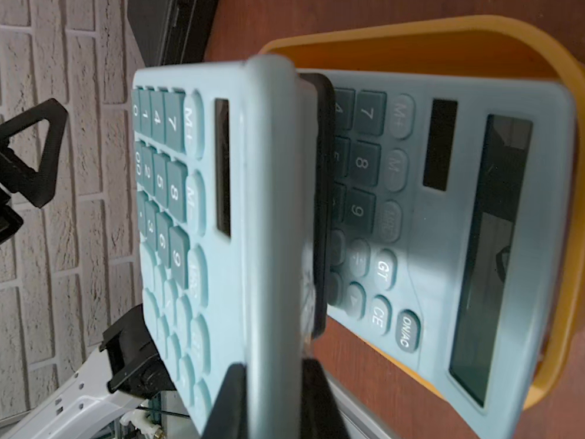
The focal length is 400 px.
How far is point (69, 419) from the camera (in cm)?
43.0
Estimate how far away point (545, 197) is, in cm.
13.0
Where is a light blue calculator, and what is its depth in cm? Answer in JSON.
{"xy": [454, 151], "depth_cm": 14.9}
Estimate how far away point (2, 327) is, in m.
0.643
